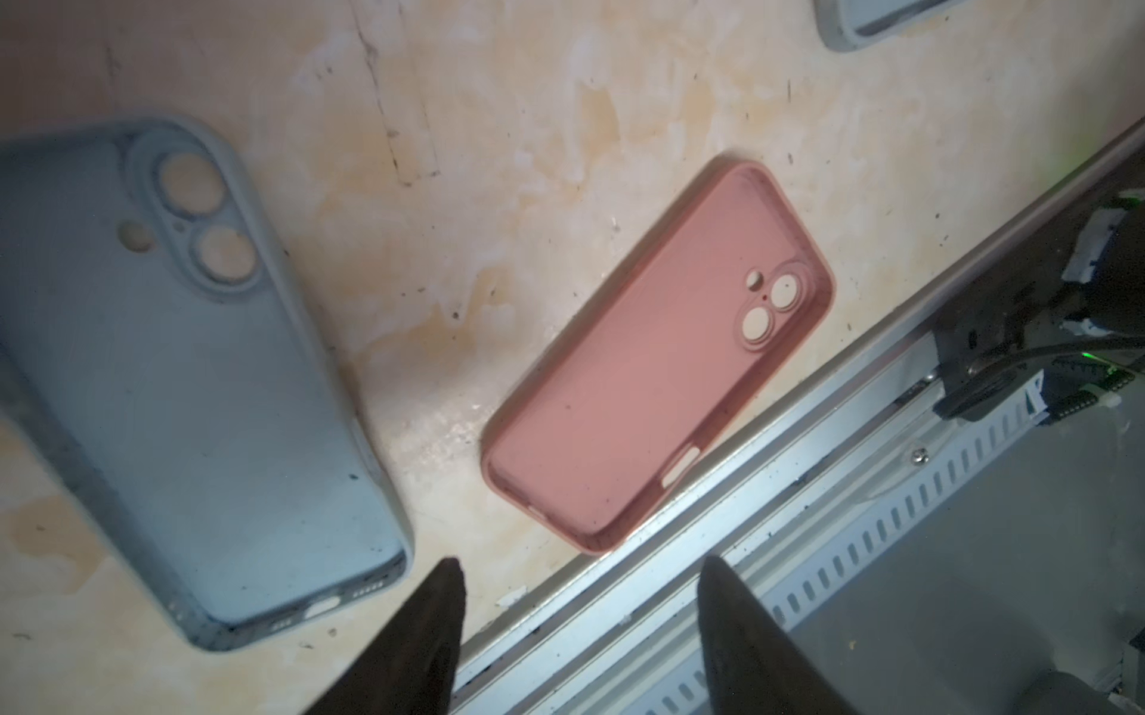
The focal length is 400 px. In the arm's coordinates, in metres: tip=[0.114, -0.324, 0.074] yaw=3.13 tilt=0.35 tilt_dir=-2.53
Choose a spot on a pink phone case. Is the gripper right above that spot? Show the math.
Pink phone case: pixel (653, 368)
Where the gripper would land: (527, 446)
Offset right in the image ≈ 0.052 m
Offset up in the image ≈ 0.027 m
Image right, in the arm's axes = (cos(yaw), sin(yaw)) = (cos(3.13), sin(3.13)) = (-1.000, 0.012)
Image up, in the arm's axes = (-sin(yaw), cos(yaw)) = (-0.012, -1.000)
Move = offset right × image right + offset up × image up = 0.052 × (-1.000, 0.012) + 0.027 × (-0.012, -1.000) = (-0.052, -0.026) m
Goal = tip + move = (0.114, -0.324) + (-0.052, -0.026) = (0.062, -0.350) m
Distance to move = √((-0.052)² + (-0.026)²) = 0.058 m
Lined up (within 0.02 m)? 0.058 ≥ 0.02, so no
